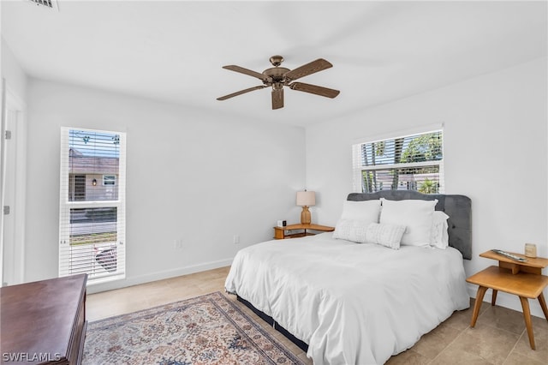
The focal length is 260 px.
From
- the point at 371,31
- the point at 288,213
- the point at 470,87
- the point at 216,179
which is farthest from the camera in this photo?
the point at 288,213

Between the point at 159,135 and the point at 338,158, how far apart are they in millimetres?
2833

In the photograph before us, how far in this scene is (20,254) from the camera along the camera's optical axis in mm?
2703

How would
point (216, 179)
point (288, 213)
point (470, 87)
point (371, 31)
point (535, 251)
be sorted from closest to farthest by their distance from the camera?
point (371, 31) → point (535, 251) → point (470, 87) → point (216, 179) → point (288, 213)

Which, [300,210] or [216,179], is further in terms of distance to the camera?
[300,210]

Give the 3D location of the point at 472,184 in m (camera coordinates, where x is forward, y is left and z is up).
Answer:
(2.94, -2.22, -0.02)

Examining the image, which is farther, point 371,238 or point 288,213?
point 288,213

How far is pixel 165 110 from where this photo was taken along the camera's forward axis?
367 centimetres

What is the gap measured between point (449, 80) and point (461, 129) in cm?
58

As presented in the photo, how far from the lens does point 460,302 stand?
8.39ft

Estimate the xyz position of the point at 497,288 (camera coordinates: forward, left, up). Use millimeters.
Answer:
(2135, -1822, -861)

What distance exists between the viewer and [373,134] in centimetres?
395

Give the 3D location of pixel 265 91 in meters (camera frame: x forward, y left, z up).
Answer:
(3.25, 0.11, 1.13)

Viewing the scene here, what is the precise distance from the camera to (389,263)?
7.36 feet

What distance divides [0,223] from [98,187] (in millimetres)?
1254

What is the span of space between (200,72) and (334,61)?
4.43ft

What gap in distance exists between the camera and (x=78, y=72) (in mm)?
2703

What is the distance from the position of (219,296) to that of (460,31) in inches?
133

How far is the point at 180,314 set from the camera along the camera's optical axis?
102 inches

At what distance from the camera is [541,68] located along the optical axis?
2.49m

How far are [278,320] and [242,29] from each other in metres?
2.29

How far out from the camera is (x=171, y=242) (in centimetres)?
368
